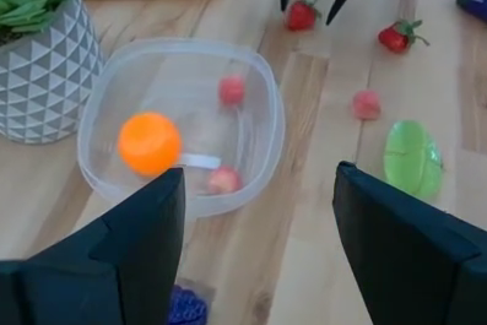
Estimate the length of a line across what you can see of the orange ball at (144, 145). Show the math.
Actual size: about 5.1 cm
Opposite edges: (123, 159), (175, 126)
Size in the image = sqrt((175 - 123)^2 + (159 - 126)^2) = 62 px
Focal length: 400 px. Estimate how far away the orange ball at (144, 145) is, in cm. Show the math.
Depth = focal length * actual size / size in the image = 400 * 5.1 / 62 = 32.9 cm
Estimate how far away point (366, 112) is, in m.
0.39
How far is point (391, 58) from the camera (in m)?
0.44
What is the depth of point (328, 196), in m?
0.35
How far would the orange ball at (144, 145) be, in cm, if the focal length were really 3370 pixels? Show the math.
Depth = focal length * actual size / size in the image = 3370 * 5.1 / 62 = 277.2 cm
